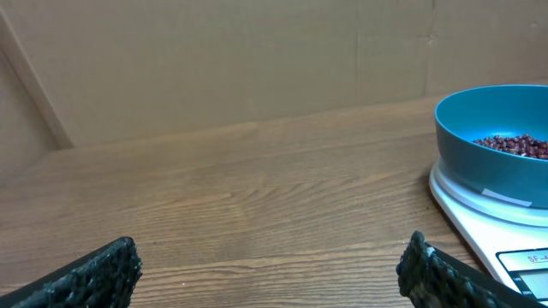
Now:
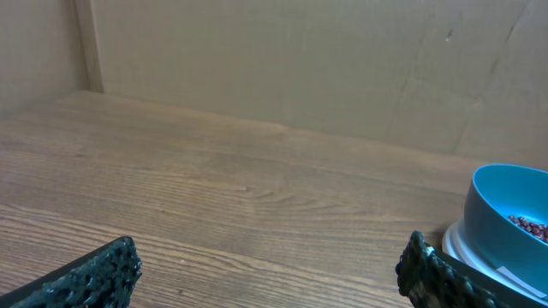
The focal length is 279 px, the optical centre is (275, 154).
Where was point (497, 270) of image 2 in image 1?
[482, 194]
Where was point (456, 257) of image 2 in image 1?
[444, 194]
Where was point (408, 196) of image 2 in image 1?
[389, 150]
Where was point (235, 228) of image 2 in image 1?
[227, 235]
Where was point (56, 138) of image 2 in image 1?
[36, 206]
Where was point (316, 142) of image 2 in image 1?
[290, 127]
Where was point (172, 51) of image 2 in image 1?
[124, 86]
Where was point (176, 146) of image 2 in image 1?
[155, 176]
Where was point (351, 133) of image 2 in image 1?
[322, 107]
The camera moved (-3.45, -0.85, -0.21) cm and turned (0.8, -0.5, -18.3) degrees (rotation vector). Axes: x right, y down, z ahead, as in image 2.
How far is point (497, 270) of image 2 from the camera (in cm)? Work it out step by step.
Match in image 1: (482, 194)
Lens distortion: small
Corrected for the turn = (482, 194) rotated by (-0.8, 0.5, 18.3) degrees = (463, 262)
Disparity in x = 463 - 497 = -34 px
Pixels from centre = 463 - 275 = 188 px
Depth = (focal length · move right - pixels from centre · move ahead) / disparity = (279 · (-3.45) - 188 · (-0.21)) / (-34) = (-962.55 - (-39.48)) / (-34) = -923.07 / (-34) = 27.1 cm
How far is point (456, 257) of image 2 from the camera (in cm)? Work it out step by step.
Match in image 1: (444, 194)
Lens distortion: small
Corrected for the turn = (444, 194) rotated by (-0.8, 0.5, 18.3) degrees = (426, 250)
Disparity in x = 426 - 456 = -30 px
Pixels from centre = 426 - 275 = 151 px
Depth = (focal length · move right - pixels from centre · move ahead) / disparity = (279 · (-3.45) - 151 · (-0.21)) / (-30) = (-962.55 - (-31.71)) / (-30) = -930.84 / (-30) = 31.0 cm
